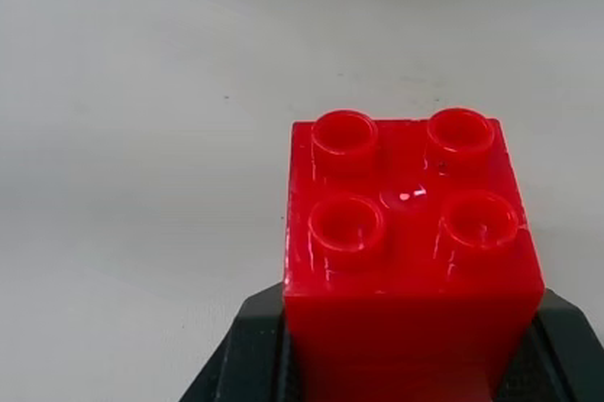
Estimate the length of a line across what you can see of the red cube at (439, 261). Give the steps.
True span: about 3.1 cm
Edges: (285, 264), (536, 260)
Span in the image = sqrt((536 - 285)^2 + (264 - 260)^2) = 251 px
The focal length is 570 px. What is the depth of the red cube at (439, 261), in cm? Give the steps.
Depth = focal length * true span / span in the image = 570 * 3.1 / 251 = 7.0 cm
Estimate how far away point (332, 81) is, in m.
0.136
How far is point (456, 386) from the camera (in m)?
0.082
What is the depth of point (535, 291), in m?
0.067
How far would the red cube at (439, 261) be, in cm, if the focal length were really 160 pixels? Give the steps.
Depth = focal length * true span / span in the image = 160 * 3.1 / 251 = 2.0 cm
